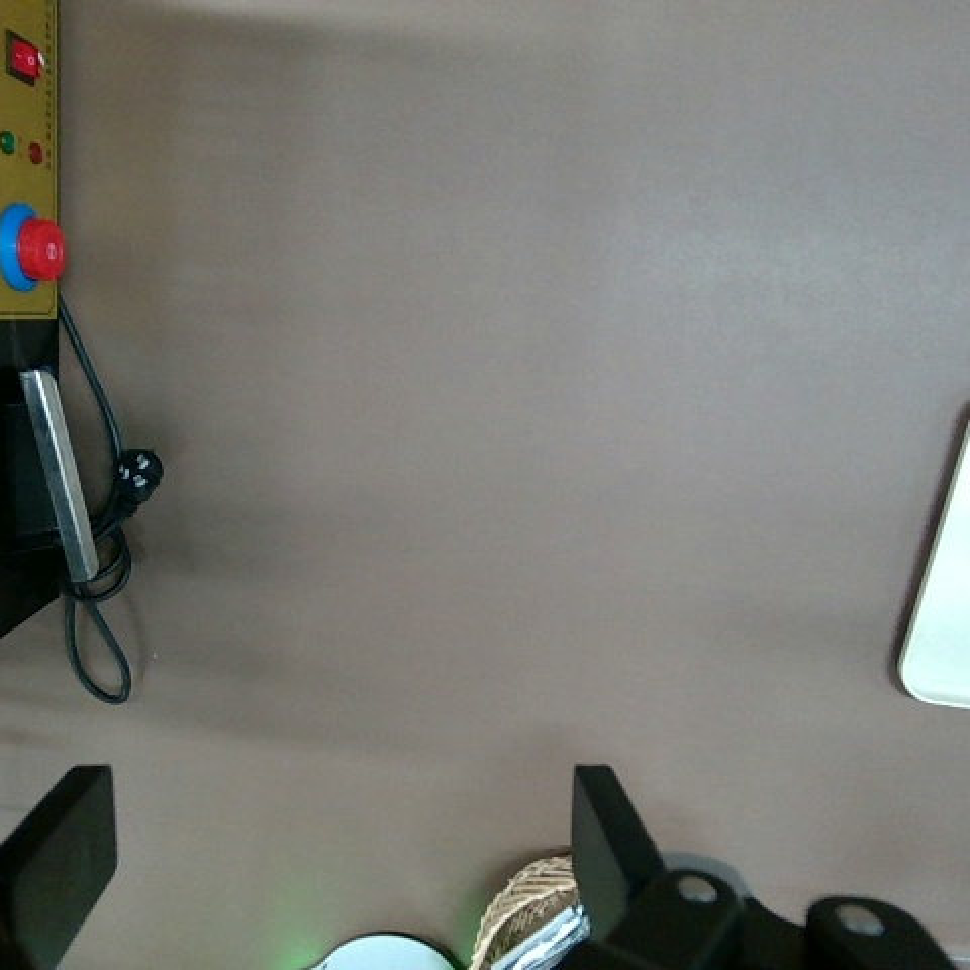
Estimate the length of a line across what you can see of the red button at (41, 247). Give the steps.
Real size ≈ 4.0 cm
Endpoints: (41, 219), (41, 279)
Size in pixels = 279 - 219 = 60 px
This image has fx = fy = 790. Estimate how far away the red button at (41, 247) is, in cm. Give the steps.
Distance = focal length × real size / size in pixels = 790 × 4.0 / 60 = 52.7 cm
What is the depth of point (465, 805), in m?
0.674
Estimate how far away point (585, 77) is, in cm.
54.4
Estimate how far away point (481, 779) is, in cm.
66.7
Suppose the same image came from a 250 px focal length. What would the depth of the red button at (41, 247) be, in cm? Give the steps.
Distance = focal length × real size / size in pixels = 250 × 4.0 / 60 = 16.7 cm
